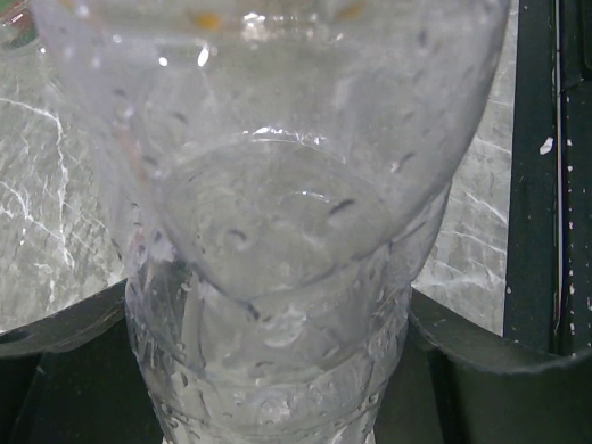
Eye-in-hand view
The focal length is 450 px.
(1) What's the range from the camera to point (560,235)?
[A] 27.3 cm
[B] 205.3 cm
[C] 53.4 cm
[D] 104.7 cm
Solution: [A] 27.3 cm
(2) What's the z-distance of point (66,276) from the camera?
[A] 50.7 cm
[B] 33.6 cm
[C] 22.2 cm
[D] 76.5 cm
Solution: [B] 33.6 cm
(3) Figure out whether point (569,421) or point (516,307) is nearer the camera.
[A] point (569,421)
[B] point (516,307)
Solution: [A] point (569,421)
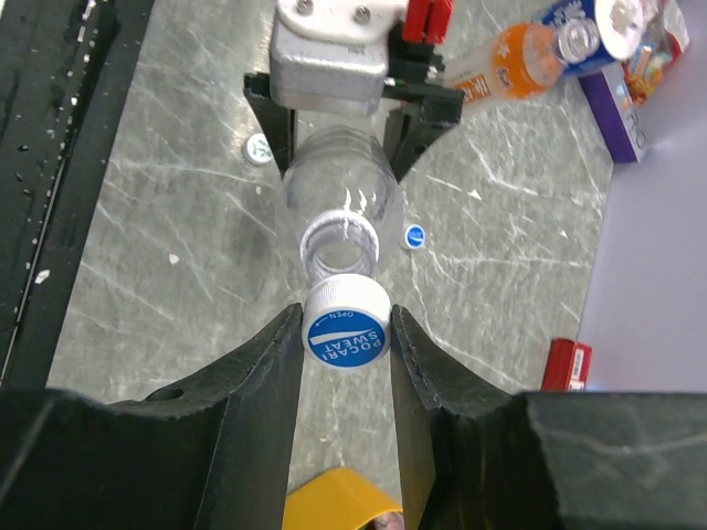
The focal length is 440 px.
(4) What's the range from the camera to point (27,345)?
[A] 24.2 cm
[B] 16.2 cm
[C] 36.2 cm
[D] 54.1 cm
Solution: [C] 36.2 cm
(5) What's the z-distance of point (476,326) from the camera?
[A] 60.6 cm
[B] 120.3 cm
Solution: [A] 60.6 cm
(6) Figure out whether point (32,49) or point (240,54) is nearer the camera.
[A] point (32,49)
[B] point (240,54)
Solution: [A] point (32,49)
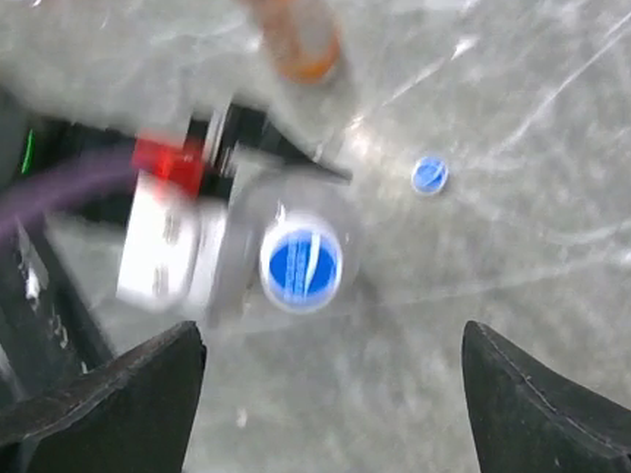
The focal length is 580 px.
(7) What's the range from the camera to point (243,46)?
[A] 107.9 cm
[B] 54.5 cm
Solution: [B] 54.5 cm
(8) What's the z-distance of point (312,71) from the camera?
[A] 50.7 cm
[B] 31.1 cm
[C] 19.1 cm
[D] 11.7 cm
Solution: [A] 50.7 cm
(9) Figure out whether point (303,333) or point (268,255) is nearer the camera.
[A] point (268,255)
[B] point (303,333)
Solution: [A] point (268,255)
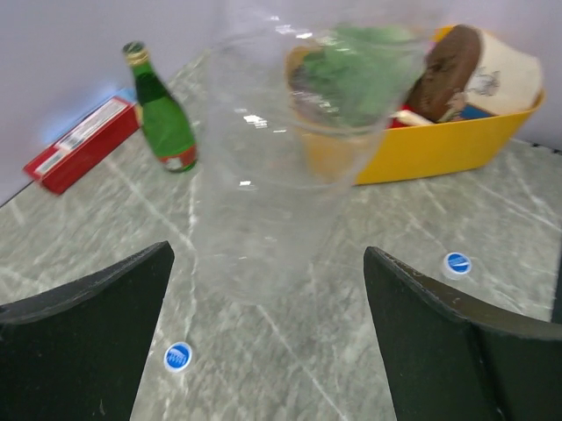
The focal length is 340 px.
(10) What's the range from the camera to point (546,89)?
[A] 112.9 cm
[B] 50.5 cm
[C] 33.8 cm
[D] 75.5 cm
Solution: [B] 50.5 cm
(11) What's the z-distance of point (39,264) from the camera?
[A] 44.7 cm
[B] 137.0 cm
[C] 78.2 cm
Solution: [A] 44.7 cm
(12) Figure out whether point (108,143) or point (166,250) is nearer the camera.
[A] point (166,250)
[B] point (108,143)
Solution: [A] point (166,250)
